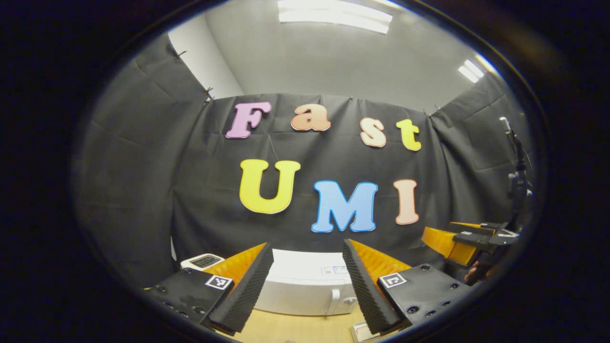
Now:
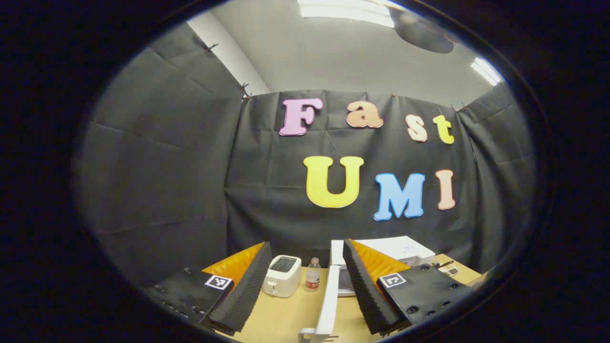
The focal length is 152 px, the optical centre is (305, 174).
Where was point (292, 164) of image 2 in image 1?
[232, 166]
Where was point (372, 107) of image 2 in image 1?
[322, 110]
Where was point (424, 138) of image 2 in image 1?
[381, 143]
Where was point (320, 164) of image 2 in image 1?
[255, 167]
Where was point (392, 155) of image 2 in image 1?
[339, 161]
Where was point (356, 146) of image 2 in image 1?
[297, 150]
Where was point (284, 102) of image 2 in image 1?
[236, 105]
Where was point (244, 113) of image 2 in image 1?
[201, 115]
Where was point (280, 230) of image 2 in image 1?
[214, 231]
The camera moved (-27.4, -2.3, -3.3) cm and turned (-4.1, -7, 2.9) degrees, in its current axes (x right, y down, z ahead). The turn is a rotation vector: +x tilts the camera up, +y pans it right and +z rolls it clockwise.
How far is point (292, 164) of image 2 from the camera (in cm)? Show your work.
In image 1: (232, 166)
Lens distortion: too large to triangulate
Depth ≈ 92.4 cm
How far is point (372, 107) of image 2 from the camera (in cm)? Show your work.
In image 1: (322, 110)
Lens distortion: too large to triangulate
Depth ≈ 93.5 cm
